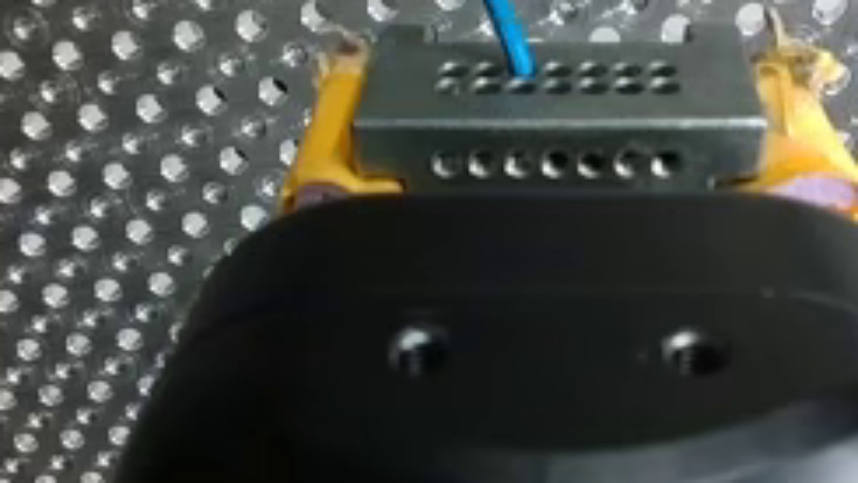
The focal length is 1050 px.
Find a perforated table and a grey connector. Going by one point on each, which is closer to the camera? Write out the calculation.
Perforated table: pixel (43, 145), depth ≈ 33.5 cm
Grey connector: pixel (558, 99), depth ≈ 12.4 cm
Comparison: 12.4 < 33.5
Closer to the camera: grey connector
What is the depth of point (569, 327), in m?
0.08
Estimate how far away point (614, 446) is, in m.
0.07
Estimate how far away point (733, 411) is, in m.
0.07
